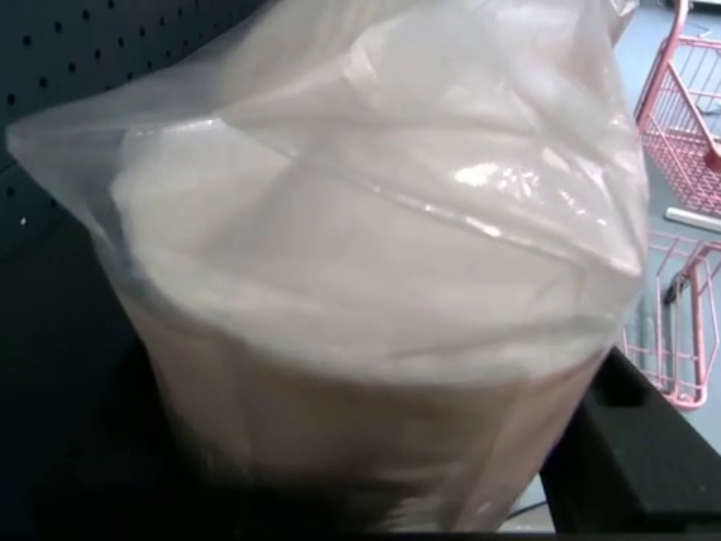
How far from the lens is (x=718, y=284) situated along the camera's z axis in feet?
5.632

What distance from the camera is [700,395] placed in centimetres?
139.7

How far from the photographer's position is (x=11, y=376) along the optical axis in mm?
248

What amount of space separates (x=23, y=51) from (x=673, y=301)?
5.799 feet

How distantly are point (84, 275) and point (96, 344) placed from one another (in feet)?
0.186

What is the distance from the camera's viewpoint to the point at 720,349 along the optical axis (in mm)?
1526

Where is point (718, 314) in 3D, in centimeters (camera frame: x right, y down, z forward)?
(110.6, 13.8, 162.1)

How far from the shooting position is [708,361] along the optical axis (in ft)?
4.843

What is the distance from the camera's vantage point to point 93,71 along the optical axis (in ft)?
1.126

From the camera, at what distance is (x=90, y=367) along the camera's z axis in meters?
0.259

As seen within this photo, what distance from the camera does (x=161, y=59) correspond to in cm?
40.3

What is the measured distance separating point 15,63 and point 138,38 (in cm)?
11.2

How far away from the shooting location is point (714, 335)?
1.564 m

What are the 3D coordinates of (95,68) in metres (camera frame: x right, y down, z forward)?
(-0.192, -0.147, 0.344)

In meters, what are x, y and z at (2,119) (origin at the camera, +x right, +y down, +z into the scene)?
(-0.219, -0.092, 0.285)
